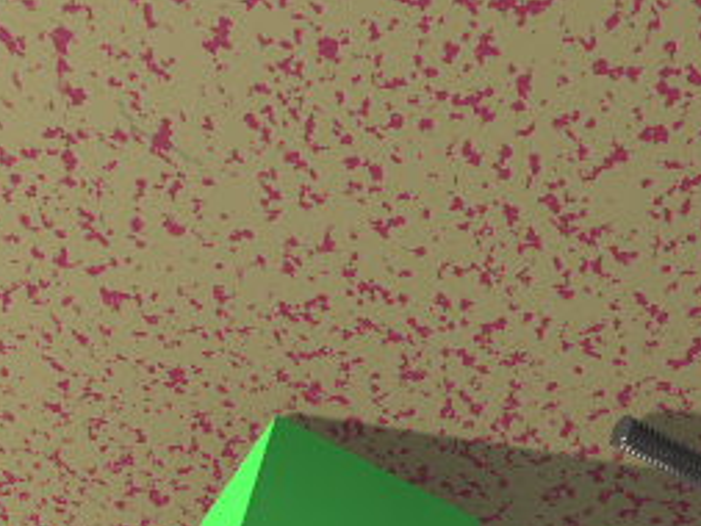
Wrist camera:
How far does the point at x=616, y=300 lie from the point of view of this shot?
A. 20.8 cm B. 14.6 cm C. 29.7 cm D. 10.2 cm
B. 14.6 cm
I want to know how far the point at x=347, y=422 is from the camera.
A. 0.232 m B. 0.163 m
B. 0.163 m
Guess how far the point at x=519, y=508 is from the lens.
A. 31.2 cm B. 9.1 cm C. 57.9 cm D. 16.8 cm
D. 16.8 cm
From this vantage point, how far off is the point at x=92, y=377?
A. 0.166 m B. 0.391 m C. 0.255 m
A. 0.166 m
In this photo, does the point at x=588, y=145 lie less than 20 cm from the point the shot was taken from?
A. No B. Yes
B. Yes
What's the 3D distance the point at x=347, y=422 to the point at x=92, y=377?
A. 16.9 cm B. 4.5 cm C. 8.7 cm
B. 4.5 cm
